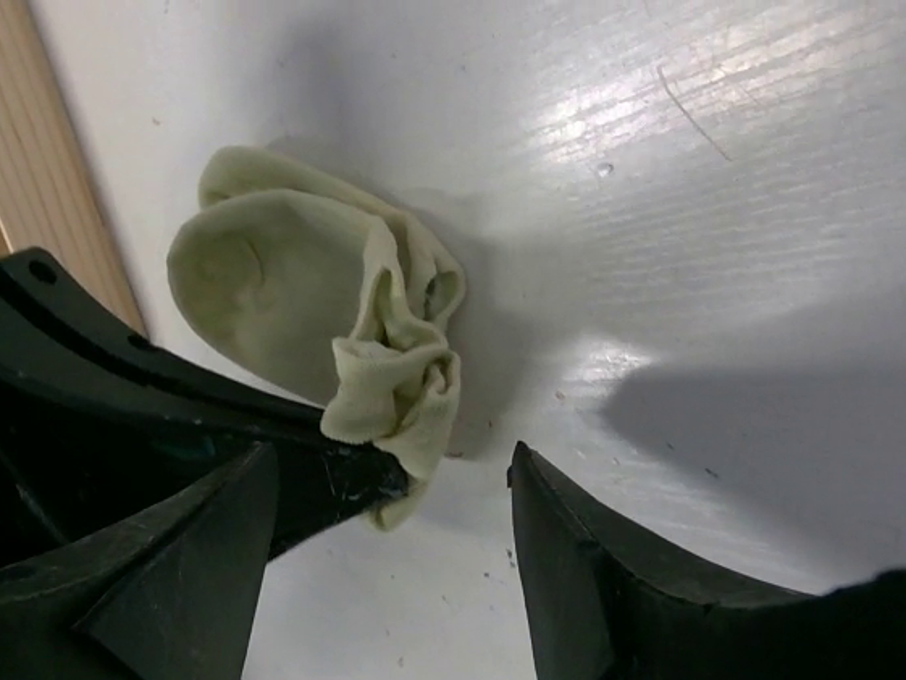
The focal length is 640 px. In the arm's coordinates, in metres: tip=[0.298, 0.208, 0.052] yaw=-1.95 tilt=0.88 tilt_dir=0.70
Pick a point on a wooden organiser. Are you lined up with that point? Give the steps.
Wooden organiser: pixel (23, 194)
Where the gripper would land if lowered straight down: (450, 432)
Gap right in the picture ≈ -0.278 m
Gap up in the picture ≈ 0.020 m
Picture right, in the arm's axes = (cos(yaw), sin(yaw)) = (cos(-1.95), sin(-1.95)) = (-0.370, -0.929)
Picture up, in the arm's axes = (-sin(yaw), cos(yaw)) = (0.929, -0.370)
Move = gap right · picture right + gap up · picture up = -0.278 · (-0.370, -0.929) + 0.020 · (0.929, -0.370) = (0.121, 0.251) m
Goal = tip + move = (0.298, 0.208) + (0.121, 0.251) = (0.419, 0.459) m
Distance to move = √(0.121² + 0.251²) = 0.279 m
Lined up (within 0.02 m)? 0.279 ≥ 0.02, so no
